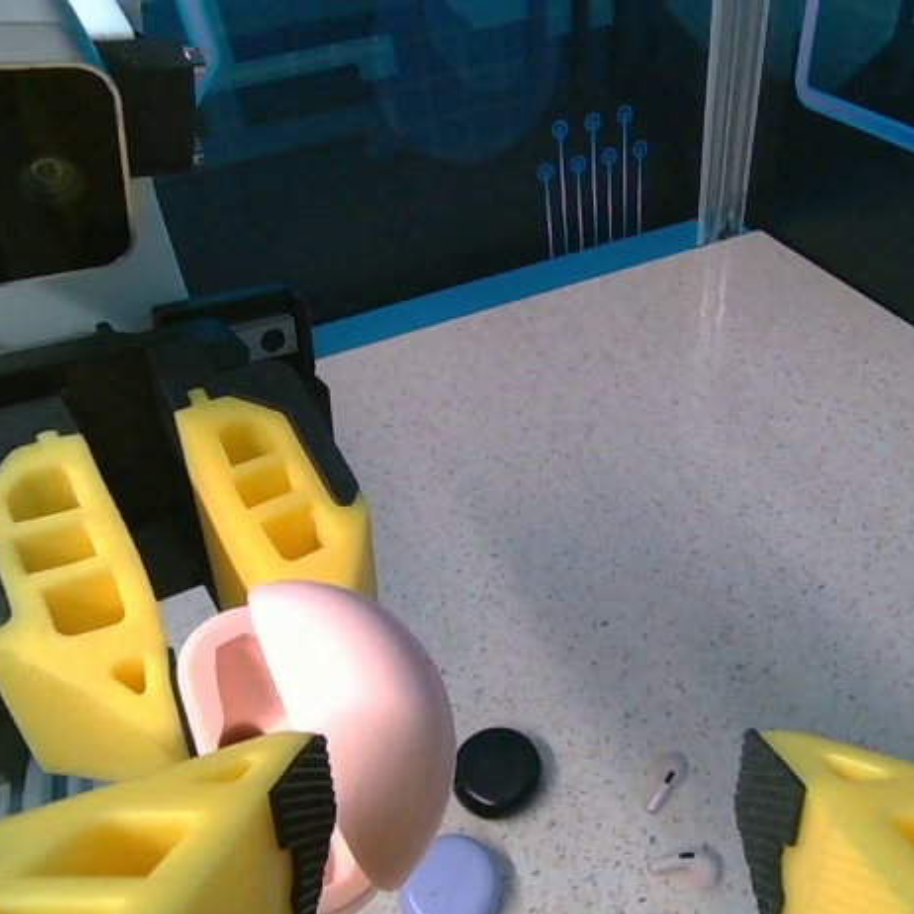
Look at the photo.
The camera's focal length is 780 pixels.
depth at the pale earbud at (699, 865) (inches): 14.7
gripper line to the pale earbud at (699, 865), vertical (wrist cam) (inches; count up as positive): -10.3
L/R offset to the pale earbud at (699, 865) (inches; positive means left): -3.3
